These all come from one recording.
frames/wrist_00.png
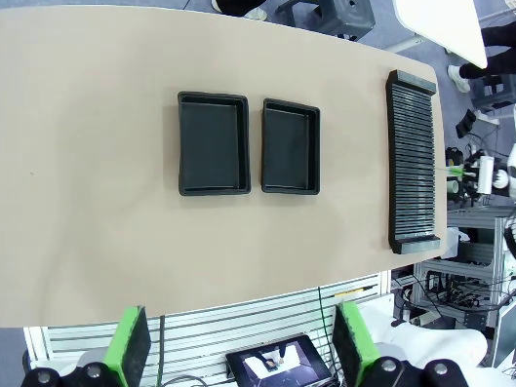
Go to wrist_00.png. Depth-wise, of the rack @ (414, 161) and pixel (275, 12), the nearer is the rack @ (414, 161).
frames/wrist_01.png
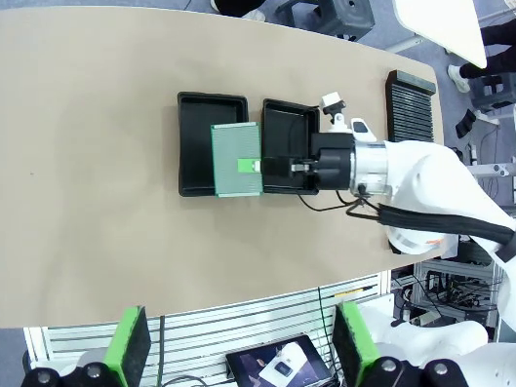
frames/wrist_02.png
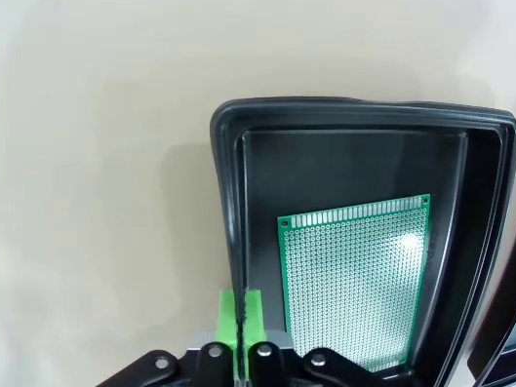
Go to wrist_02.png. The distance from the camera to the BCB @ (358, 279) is 7.0 inches.
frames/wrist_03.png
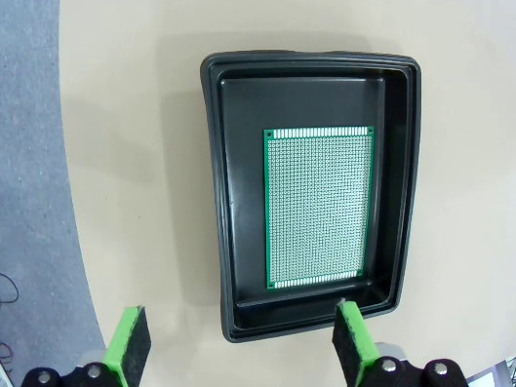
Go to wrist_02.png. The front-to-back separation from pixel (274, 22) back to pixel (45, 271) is 0.9 inches.
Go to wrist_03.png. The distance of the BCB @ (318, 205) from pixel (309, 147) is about 1.7 inches.
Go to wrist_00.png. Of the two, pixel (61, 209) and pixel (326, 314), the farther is pixel (326, 314).
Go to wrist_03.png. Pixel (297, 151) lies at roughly 9.1 inches from the camera.
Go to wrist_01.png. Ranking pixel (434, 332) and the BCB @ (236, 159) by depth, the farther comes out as pixel (434, 332).
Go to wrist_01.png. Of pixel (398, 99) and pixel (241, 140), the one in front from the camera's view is pixel (241, 140).
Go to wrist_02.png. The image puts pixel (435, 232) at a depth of 6.9 inches.
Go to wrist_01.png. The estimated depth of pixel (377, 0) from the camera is 83.0 inches.
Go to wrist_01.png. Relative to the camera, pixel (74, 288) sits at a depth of 21.5 inches.
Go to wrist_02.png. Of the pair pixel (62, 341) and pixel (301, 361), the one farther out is pixel (62, 341).
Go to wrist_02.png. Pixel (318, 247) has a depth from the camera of 6.6 inches.
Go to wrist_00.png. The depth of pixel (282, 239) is 28.9 inches.
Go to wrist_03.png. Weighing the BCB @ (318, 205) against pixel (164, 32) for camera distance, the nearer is pixel (164, 32).
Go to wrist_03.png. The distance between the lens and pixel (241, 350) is 10.9 inches.
